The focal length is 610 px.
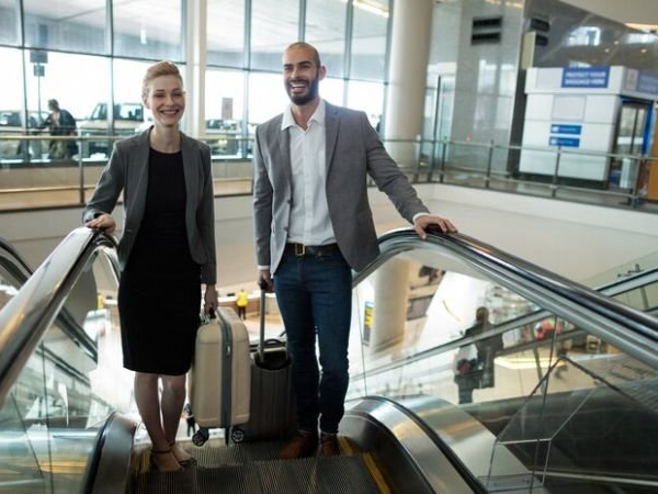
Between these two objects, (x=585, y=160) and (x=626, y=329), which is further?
(x=585, y=160)

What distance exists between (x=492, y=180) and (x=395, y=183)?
10.7 meters

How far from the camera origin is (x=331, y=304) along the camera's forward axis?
9.33 feet

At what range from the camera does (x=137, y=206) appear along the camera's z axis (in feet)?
8.29

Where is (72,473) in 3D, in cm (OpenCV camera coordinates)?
(-91, 80, 214)

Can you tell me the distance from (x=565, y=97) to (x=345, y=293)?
458 inches

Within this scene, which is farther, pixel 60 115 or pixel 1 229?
pixel 60 115

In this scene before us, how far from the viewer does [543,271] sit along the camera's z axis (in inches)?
77.7

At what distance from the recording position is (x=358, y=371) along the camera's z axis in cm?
536

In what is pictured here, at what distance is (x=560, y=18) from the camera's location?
15.8 metres

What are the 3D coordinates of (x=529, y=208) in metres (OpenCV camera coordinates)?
(3.81, -0.74, 11.82)

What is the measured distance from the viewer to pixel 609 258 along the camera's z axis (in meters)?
10.9

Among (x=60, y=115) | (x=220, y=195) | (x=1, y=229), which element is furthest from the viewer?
(x=60, y=115)

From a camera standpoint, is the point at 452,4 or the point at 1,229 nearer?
the point at 1,229

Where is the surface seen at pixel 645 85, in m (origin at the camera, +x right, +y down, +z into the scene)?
(6.62, -3.39, 13.10)

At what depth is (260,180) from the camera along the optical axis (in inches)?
117

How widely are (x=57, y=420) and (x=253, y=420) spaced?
1240mm

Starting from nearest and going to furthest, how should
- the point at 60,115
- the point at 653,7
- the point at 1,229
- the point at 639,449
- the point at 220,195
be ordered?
the point at 639,449 → the point at 1,229 → the point at 220,195 → the point at 60,115 → the point at 653,7

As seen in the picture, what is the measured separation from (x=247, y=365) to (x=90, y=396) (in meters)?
1.39

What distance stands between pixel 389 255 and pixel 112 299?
14.7 ft

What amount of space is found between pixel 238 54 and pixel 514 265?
1437 centimetres

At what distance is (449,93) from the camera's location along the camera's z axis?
17044mm

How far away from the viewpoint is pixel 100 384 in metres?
4.86
